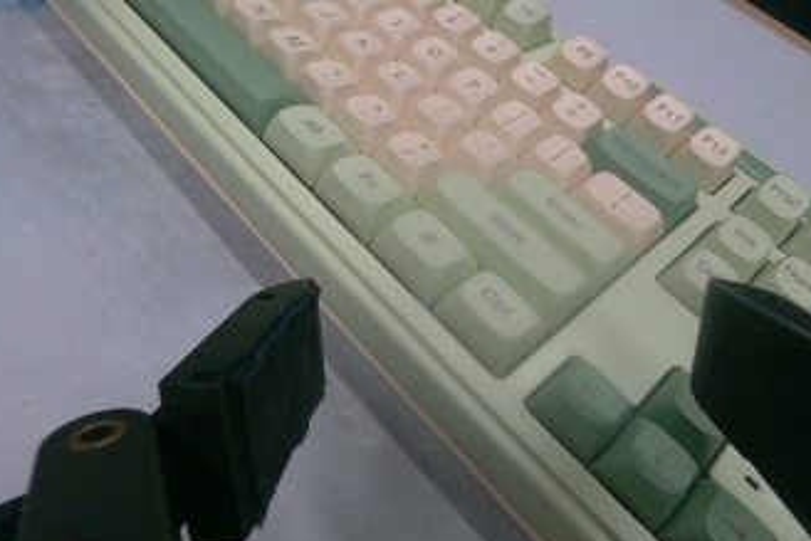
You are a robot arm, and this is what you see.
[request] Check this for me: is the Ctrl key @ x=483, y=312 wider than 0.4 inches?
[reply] Yes
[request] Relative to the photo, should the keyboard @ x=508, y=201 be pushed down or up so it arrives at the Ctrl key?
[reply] Down
